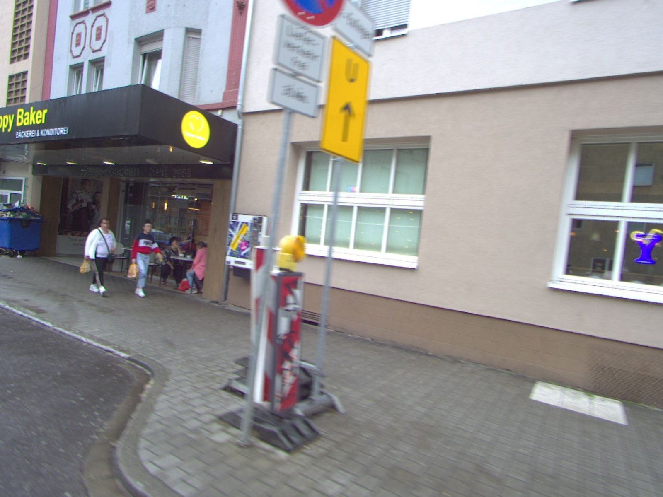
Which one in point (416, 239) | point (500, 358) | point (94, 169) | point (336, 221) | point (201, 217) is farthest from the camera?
point (201, 217)

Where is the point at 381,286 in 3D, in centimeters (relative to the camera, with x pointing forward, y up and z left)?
(682, -61, -82)

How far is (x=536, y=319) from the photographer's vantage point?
561 centimetres

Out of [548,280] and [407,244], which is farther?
[407,244]

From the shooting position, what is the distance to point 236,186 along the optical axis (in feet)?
28.0

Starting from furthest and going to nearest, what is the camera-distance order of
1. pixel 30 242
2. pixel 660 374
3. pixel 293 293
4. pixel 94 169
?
pixel 30 242 → pixel 94 169 → pixel 660 374 → pixel 293 293

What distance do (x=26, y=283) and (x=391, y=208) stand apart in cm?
811

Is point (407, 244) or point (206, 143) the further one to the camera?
point (206, 143)

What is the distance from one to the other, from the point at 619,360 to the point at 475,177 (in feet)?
9.54

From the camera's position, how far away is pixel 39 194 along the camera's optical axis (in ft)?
43.8

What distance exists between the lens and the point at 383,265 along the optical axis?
681 cm

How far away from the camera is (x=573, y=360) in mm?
5395

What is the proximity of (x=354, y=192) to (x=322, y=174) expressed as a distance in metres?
0.91

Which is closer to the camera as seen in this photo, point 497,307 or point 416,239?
point 497,307

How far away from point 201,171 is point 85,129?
7.96ft

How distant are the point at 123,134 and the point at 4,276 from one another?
5324 mm

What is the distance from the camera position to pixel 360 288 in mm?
7009

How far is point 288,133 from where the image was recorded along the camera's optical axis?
283cm

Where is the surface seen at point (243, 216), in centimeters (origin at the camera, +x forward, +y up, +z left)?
(815, 61, 177)

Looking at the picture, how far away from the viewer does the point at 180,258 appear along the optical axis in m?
10.0

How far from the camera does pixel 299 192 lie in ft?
27.0

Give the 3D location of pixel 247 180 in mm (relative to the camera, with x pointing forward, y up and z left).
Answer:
(8484, 1359, 1744)

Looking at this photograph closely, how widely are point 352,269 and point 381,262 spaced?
22.9 inches
